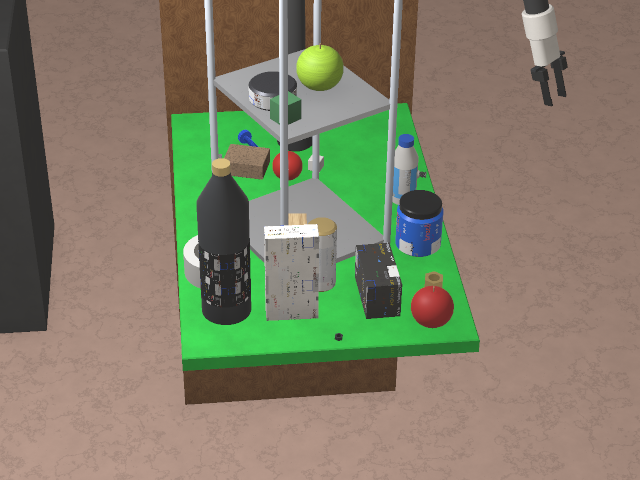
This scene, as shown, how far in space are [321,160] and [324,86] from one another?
387mm

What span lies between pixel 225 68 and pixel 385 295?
760mm

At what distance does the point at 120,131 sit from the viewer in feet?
14.897

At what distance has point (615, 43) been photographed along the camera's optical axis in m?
5.050

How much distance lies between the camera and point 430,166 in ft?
14.422

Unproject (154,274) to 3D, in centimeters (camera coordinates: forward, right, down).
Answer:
(394.1, -46.8, 9.7)

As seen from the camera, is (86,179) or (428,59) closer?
(86,179)

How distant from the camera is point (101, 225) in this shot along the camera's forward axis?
4.126m

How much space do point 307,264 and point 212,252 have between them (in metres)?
0.165

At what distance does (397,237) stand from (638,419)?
3.893 ft

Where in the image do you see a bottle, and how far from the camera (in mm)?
[405, 167], 2689 mm

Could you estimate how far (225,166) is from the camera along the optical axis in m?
2.289

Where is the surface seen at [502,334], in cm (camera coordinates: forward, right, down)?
(374.9, 49.0, 25.4)

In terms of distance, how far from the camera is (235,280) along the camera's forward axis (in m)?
2.393

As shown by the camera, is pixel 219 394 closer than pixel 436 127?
Yes

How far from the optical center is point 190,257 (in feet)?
8.277

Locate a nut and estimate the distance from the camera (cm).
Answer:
(433,279), 255.0 cm

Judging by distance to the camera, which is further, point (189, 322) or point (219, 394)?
point (219, 394)

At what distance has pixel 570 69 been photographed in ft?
16.062
